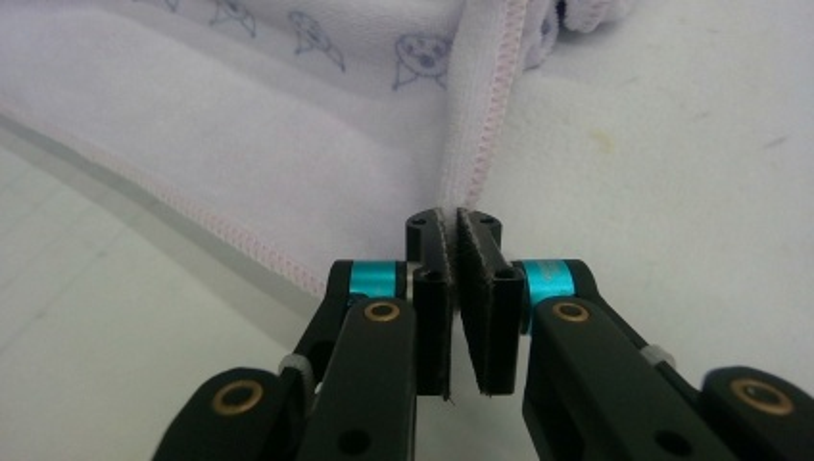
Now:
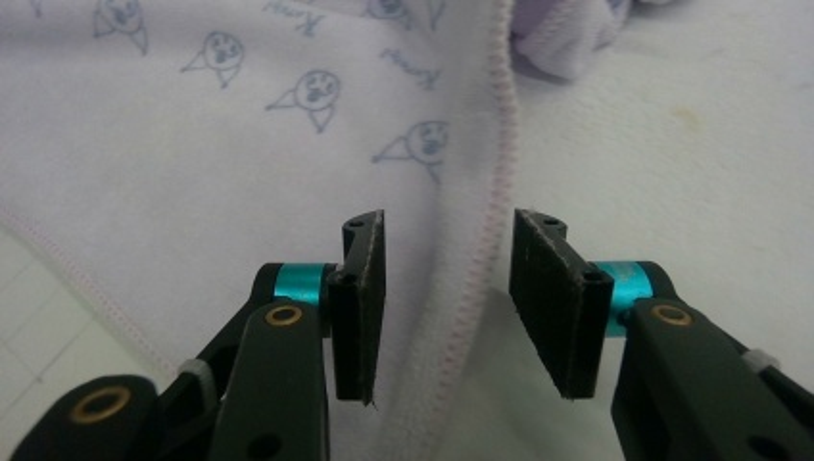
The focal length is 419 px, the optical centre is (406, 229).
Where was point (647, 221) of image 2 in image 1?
[558, 236]
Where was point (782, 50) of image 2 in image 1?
[686, 81]
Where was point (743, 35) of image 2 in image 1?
[656, 65]
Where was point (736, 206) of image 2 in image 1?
[636, 223]
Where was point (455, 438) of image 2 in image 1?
hidden
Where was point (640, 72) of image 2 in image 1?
[563, 95]
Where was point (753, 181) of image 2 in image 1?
[653, 201]
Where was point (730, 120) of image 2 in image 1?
[638, 143]
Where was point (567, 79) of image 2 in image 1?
hidden
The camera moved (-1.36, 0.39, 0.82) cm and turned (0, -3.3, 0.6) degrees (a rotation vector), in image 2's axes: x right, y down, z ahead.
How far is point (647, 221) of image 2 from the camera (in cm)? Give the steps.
Match in image 1: (558, 236)
Lens distortion: small
Without the rotation = (558, 236) rotated by (0, 3.3, -0.6) degrees = (586, 234)
Disparity in x = 586 − 647 = -61 px
Pixels from centre = 586 − 406 = 180 px
Depth = (focal length × move right − pixels from centre × move ahead) / disparity = (419 × (-1.36) − 180 × 0.82) / (-61) = (-569.84 − 147.6) / (-61) = -717.44 / (-61) = 11.8 cm
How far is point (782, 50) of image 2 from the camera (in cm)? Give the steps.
Match in image 1: (686, 81)
Lens distortion: small
Without the rotation = (686, 81) rotated by (0, 3.3, -0.6) degrees = (721, 72)
Disparity in x = 721 − 782 = -61 px
Pixels from centre = 721 − 406 = 315 px
Depth = (focal length × move right − pixels from centre × move ahead) / disparity = (419 × (-1.36) − 315 × 0.82) / (-61) = (-569.84 − 258.3) / (-61) = -828.14 / (-61) = 13.6 cm
